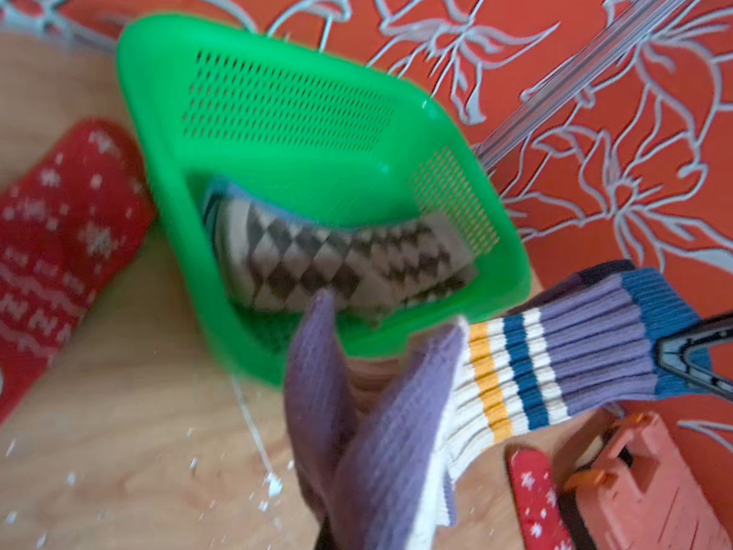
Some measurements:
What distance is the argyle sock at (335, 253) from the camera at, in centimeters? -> 37 centimeters, roughly.
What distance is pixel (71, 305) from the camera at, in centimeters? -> 24 centimeters, roughly.
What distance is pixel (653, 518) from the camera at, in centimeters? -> 45 centimeters, roughly.
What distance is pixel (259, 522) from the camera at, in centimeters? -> 26 centimeters, roughly.
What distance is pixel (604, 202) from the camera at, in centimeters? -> 68 centimeters, roughly.
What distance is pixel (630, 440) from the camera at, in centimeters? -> 54 centimeters, roughly.
